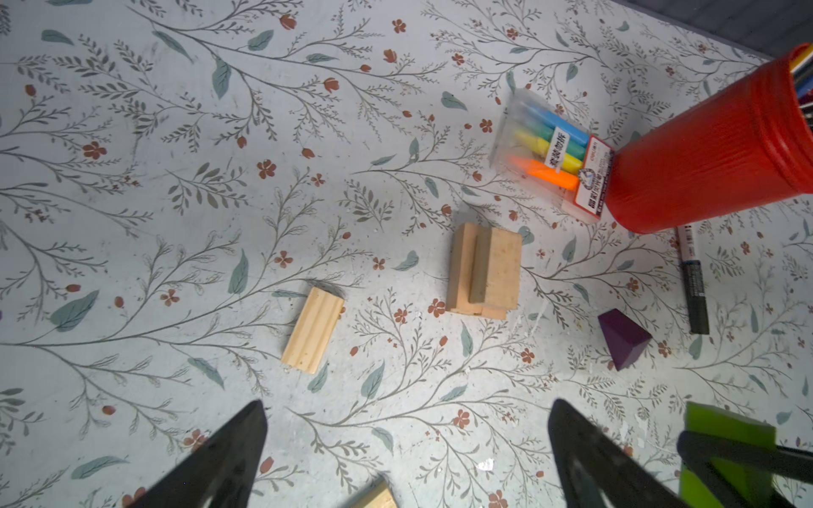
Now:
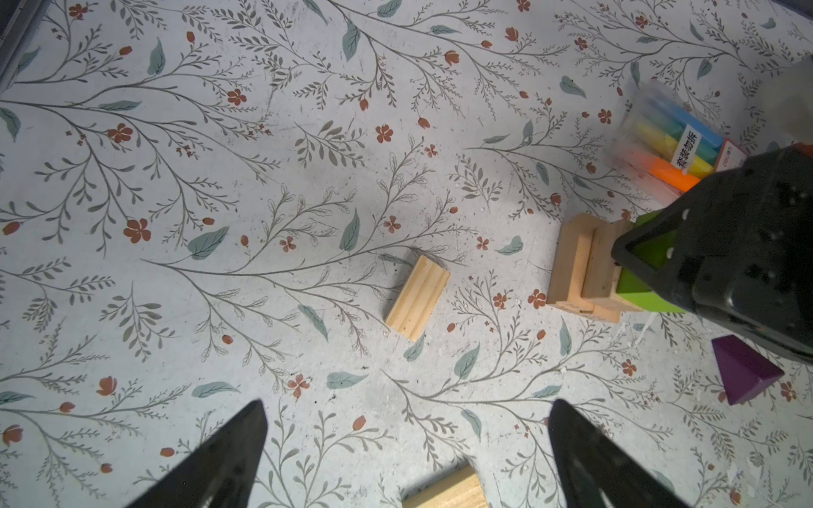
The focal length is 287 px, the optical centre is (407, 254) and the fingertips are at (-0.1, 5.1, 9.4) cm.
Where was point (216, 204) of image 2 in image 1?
[80, 268]
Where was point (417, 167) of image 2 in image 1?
[305, 198]
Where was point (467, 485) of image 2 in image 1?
[379, 502]
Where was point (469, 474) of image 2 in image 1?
[383, 490]
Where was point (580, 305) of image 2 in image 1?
[469, 309]
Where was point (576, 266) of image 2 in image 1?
[462, 273]
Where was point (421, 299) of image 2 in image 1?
[316, 330]
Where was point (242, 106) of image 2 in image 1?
[102, 159]
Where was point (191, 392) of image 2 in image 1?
[70, 475]
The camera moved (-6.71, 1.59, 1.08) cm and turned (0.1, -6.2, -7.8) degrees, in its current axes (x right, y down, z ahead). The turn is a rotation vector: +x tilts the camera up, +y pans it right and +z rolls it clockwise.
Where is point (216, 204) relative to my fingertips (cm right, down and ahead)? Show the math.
Same point in image 1: (80, 268)
Lens distortion: small
With the camera's turn undone = (80, 268) rotated by (-0.1, 6.2, 7.8) degrees = (145, 229)
Shift in x = 145 − 216 = -71 px
Pixels from centre = 145 − 407 = -262 px
Depth = (focal length × move right − pixels from centre × move ahead) ÷ shift = (287 × (-6.71) − (-262) × 1.08) ÷ (-71) = (-1925.77 − (-282.96)) ÷ (-71) = -1642.81 ÷ (-71) = 23.1 cm
Right of the camera ≈ -15.4 cm
Down from the camera ≈ -3.8 cm
Offset = (right, down, depth) − fingertips = (-15.4, -3.8, 23.1) − (-0.1, 5.1, 9.4) = (-15.3, -8.9, 13.7) cm
If I closed now, would that point be between the fingertips? no
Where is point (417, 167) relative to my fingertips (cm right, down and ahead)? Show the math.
Same point in image 1: (305, 198)
Lens distortion: small
With the camera's turn undone = (305, 198) rotated by (-0.1, 6.2, 7.8) degrees = (347, 189)
Shift in x = 347 − 417 = -70 px
Pixels from centre = 347 − 407 = -60 px
Depth = (focal length × move right − pixels from centre × move ahead) ÷ shift = (287 × (-6.71) − (-60) × 1.08) ÷ (-70) = (-1925.77 − (-64.8)) ÷ (-70) = -1860.97 ÷ (-70) = 26.6 cm
Right of the camera ≈ 0.9 cm
Down from the camera ≈ -7.6 cm
Offset = (right, down, depth) − fingertips = (0.9, -7.6, 26.6) − (-0.1, 5.1, 9.4) = (1.0, -12.7, 17.2) cm
If I closed now, would that point be between the fingertips? no
